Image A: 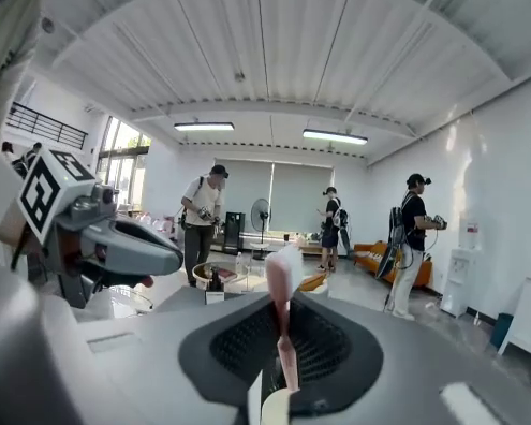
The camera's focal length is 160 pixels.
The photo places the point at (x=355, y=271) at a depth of 2.99 m.
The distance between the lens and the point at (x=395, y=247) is 1.44 m.
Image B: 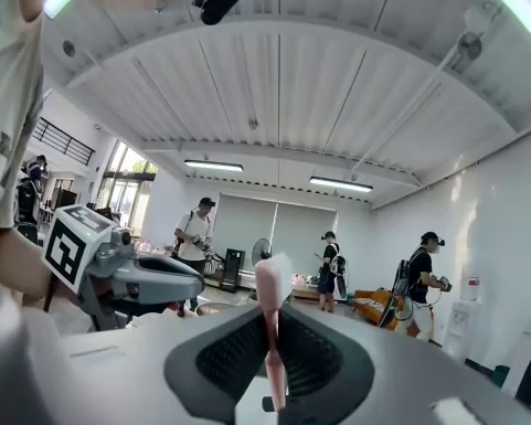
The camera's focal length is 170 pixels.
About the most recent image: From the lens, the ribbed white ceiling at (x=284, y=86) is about 1.47 m away.
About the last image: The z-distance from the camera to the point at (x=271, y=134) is 2.28 m.
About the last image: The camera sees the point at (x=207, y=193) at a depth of 4.55 m.
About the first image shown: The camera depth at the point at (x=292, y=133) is 3.18 m.
